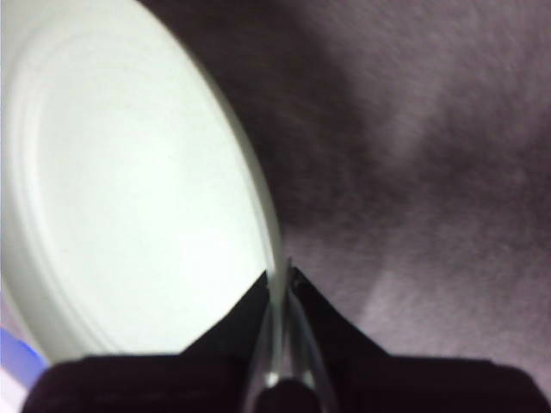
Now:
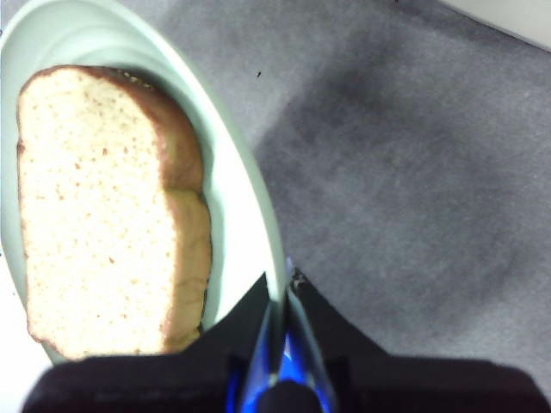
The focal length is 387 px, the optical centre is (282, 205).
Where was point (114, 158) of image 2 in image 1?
out of view
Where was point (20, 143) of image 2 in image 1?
out of view
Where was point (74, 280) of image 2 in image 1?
out of view
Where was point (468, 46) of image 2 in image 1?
out of view
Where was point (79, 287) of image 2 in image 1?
out of view
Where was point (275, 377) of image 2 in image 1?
moved
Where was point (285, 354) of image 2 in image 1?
moved
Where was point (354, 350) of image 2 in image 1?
on the gripper
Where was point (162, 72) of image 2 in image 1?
out of view
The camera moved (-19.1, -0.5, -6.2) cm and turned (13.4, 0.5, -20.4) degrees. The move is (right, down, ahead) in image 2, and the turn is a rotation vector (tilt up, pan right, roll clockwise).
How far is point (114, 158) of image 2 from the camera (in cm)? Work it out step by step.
Match in image 1: out of view, so can't triangulate
Depth by eye ≈ 15.2 cm
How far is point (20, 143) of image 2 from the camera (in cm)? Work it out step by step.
Match in image 1: out of view, so can't triangulate
Depth by eye ≈ 17.7 cm
